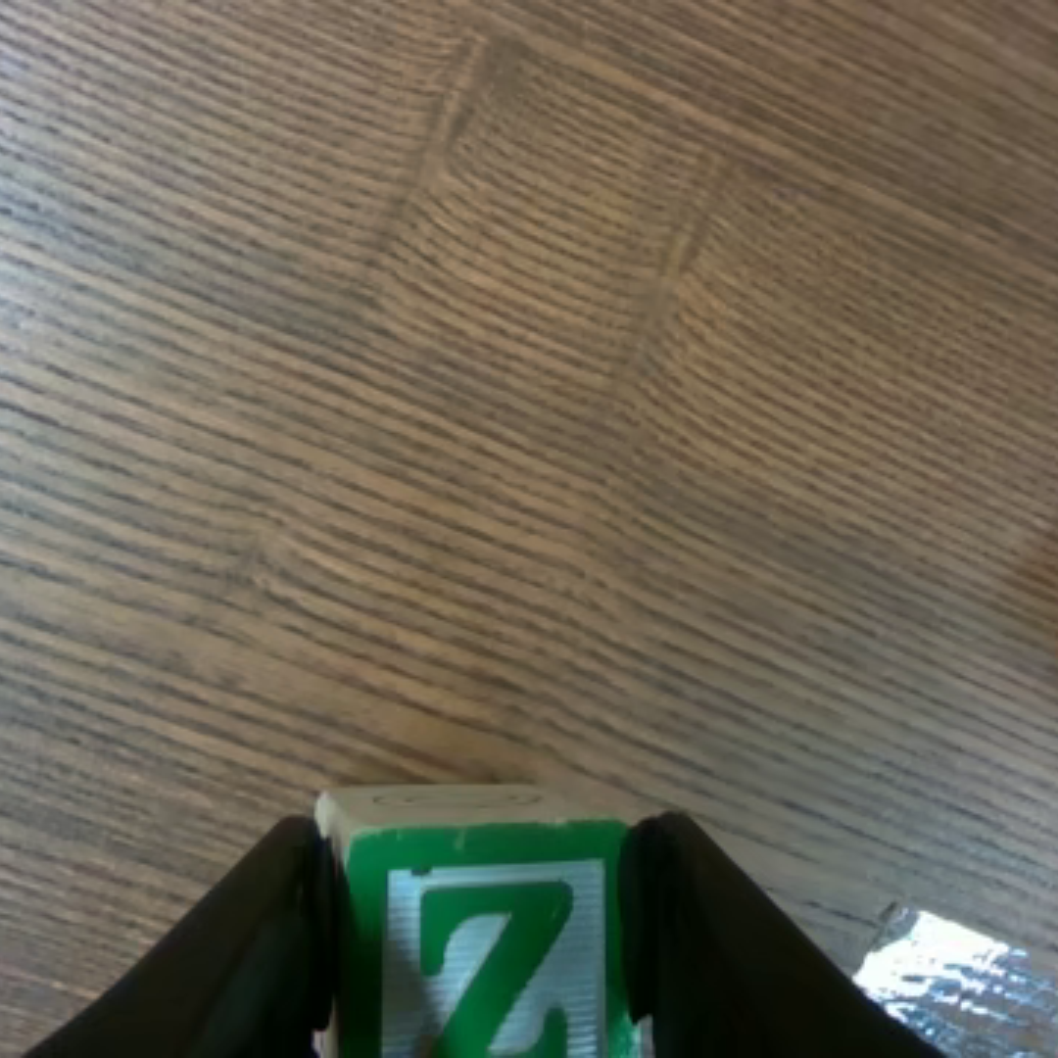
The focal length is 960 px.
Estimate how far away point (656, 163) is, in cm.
13.5
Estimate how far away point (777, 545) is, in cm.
13.6
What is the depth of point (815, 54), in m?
0.140
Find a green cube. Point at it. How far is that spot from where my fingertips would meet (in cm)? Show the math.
Where the fingertips would meet: pixel (482, 870), depth ≈ 9.5 cm
Green cube: pixel (480, 921), depth ≈ 8.6 cm
Forward = object depth - fingertip depth = 8.6 - 9.5 = -0.9 cm
Right of the fingertips ≈ 0.0 cm
Down from the fingertips ≈ 0.2 cm
Distance = √(forward² + right² + down²) = √((-0.9)² + 0.0² + 0.2²) = 0.9 cm
